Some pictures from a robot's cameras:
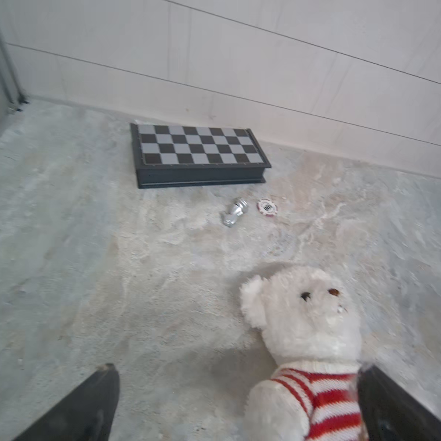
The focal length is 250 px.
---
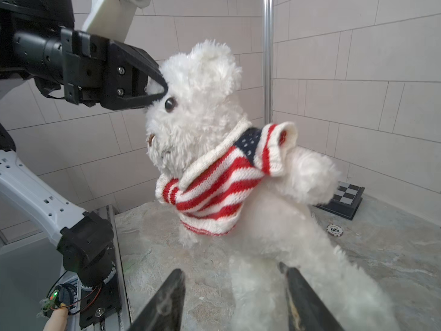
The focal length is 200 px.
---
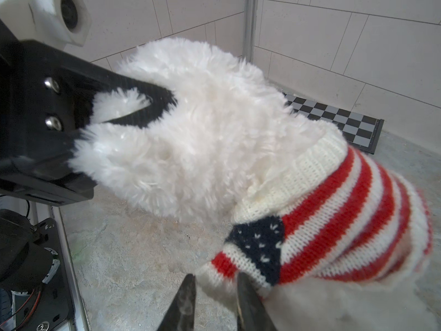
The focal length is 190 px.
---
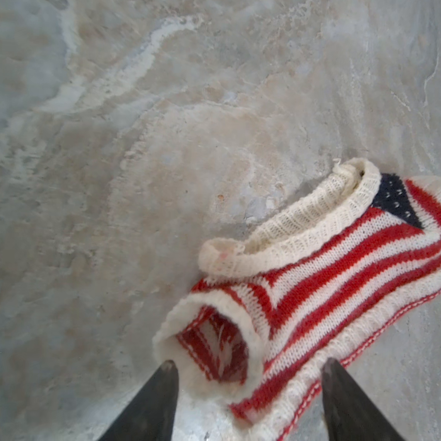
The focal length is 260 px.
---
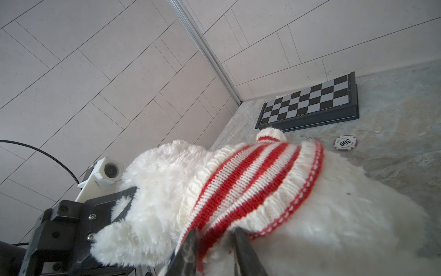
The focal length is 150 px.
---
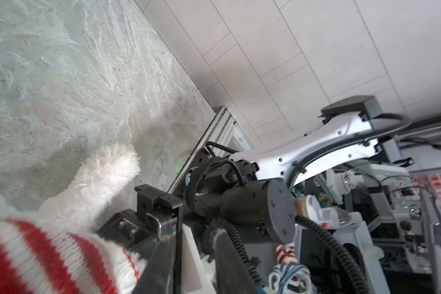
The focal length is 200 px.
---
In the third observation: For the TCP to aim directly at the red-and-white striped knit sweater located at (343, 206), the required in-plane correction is 58mm right and 41mm up.
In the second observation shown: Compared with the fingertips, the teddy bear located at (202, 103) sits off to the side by 24mm left.
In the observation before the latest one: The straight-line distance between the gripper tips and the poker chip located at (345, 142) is 379mm.
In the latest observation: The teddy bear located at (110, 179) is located 120mm from the end effector's fingertips.
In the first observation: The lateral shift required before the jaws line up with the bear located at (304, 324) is 75mm right.
